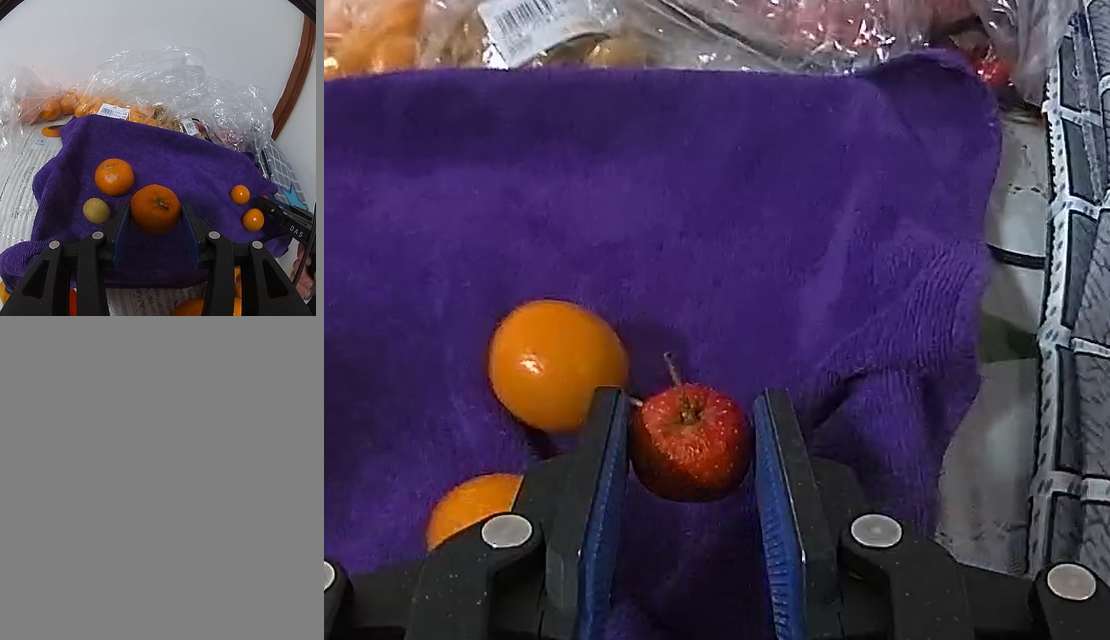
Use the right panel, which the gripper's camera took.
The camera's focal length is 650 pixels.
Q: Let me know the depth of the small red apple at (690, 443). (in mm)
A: 107 mm
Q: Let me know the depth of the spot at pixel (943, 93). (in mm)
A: 196 mm
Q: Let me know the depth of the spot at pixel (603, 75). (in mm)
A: 206 mm
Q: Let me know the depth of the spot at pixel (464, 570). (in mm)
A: 69 mm
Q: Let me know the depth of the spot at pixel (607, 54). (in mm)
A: 242 mm
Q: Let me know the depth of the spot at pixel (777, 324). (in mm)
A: 174 mm
